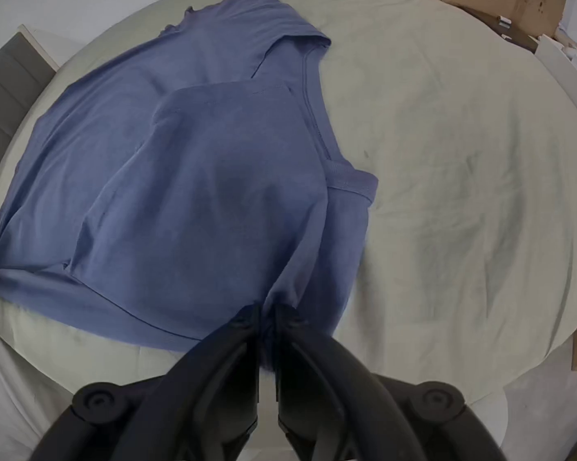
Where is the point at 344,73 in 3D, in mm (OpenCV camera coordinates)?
(56, -147, 183)

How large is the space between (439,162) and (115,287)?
0.26 meters

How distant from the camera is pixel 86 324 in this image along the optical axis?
137 mm

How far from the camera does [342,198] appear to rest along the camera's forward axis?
14.2cm

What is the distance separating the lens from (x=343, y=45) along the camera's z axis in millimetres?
200

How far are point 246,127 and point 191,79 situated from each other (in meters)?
0.12

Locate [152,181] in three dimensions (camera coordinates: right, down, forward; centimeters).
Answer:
(-10.3, -3.6, 15.2)

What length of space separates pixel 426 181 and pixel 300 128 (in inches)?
3.90

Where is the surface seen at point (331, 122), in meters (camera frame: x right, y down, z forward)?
(0.035, -0.084, 0.166)

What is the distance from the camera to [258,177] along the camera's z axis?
0.15 m

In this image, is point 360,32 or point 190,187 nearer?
point 190,187

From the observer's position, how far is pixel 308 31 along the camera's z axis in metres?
0.20

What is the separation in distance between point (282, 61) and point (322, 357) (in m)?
0.24

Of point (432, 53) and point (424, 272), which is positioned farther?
point (432, 53)

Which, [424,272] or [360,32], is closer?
[424,272]

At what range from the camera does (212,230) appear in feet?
0.48

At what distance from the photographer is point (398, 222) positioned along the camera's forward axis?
13.7cm

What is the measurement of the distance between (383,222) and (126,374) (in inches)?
8.34

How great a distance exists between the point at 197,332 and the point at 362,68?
0.26 m

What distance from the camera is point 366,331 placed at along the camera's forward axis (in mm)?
122

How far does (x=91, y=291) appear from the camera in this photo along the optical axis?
143mm

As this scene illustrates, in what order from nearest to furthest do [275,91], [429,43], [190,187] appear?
[190,187] < [275,91] < [429,43]

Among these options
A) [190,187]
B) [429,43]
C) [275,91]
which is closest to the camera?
[190,187]
